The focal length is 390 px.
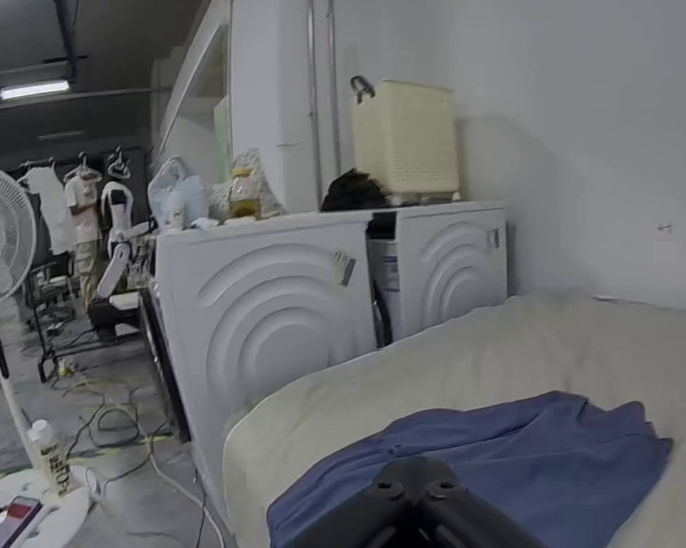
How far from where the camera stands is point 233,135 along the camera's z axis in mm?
2514

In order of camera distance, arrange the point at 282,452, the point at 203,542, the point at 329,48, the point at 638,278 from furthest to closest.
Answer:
the point at 329,48, the point at 638,278, the point at 203,542, the point at 282,452

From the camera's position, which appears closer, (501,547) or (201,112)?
(501,547)

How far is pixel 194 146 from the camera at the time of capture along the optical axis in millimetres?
4764

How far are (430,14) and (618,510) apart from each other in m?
2.143

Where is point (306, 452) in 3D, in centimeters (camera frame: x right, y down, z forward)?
(-6.4, 27.7, 58.0)

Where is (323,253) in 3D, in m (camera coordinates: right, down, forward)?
(-0.052, -0.053, 1.021)

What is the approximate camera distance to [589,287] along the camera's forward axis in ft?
4.160

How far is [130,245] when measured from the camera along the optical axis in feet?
9.599

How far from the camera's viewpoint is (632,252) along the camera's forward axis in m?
1.100

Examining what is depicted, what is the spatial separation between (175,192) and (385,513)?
3.740 ft

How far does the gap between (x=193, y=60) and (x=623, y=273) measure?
166.53 inches

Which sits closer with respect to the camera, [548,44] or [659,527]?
[659,527]

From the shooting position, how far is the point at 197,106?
4.400 meters

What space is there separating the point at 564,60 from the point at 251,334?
1428mm

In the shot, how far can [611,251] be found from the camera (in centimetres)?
117.3

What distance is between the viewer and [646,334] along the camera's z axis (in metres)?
0.750

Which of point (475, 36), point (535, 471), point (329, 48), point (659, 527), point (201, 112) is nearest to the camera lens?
point (659, 527)

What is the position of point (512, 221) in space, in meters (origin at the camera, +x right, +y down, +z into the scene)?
(0.704, -0.226, 1.540)

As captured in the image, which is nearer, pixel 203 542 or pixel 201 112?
pixel 203 542

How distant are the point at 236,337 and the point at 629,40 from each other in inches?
60.39

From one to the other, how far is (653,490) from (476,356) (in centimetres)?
50.6

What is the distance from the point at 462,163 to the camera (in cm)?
173.4
